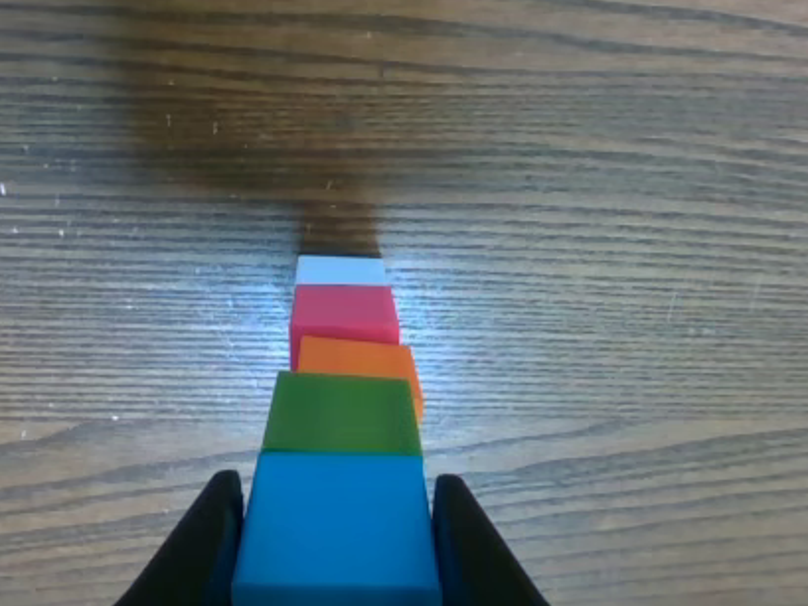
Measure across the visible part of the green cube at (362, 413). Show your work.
True size ≈ 2.3 cm
Edges: (272, 411), (414, 415)
Size in the image = √((414 - 272)² + (415 - 411)²) = 142 px
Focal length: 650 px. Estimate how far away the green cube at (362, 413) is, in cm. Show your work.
Depth = focal length · true size / size in the image = 650 · 2.3 / 142 = 10.5 cm
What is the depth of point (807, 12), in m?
0.174
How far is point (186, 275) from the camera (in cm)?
19.9
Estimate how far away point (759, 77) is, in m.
0.180
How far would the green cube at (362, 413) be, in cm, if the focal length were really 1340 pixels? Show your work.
Depth = focal length · true size / size in the image = 1340 · 2.3 / 142 = 21.7 cm
